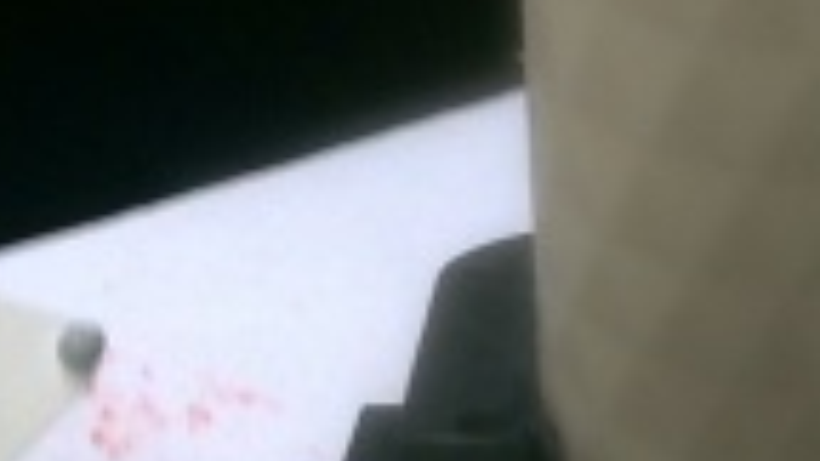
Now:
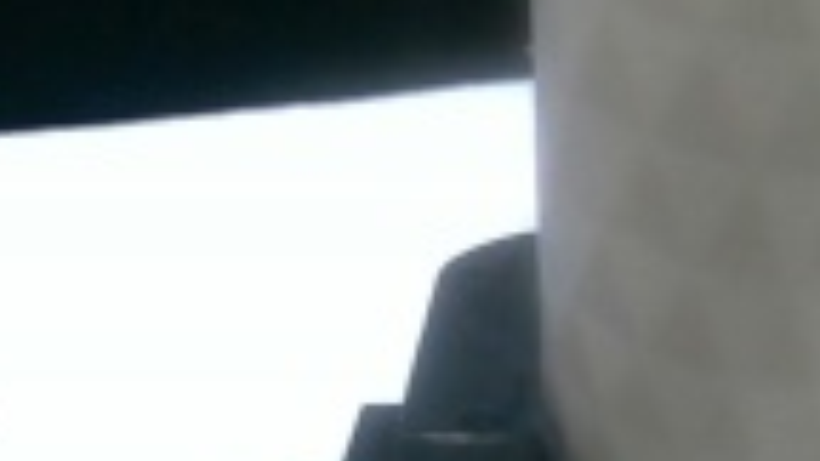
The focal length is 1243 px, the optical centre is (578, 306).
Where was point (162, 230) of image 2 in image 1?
[355, 238]
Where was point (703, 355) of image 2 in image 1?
moved
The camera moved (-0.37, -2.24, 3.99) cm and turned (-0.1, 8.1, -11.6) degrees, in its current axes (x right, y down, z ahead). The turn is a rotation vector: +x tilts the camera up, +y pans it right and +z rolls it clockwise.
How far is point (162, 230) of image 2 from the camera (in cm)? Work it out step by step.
Match in image 1: (355, 238)
Lens distortion: small
Corrected for the turn = (355, 238) rotated by (0.1, -8.1, 11.6) degrees = (188, 170)
Shift in y = 170 - 230 = -60 px
Pixels from centre = 170 - 306 = -136 px
Depth = (focal length * move down - pixels from centre * move ahead) / shift = (1243 * (-2.24) - (-136) * 3.99) / (-60) = (-2784.32 - (-542.64)) / (-60) = -2241.68 / (-60) = 37.4 cm
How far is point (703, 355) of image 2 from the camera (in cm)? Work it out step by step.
Match in image 1: it moved, so can't triangulate
Depth by eye ≈ 7.2 cm
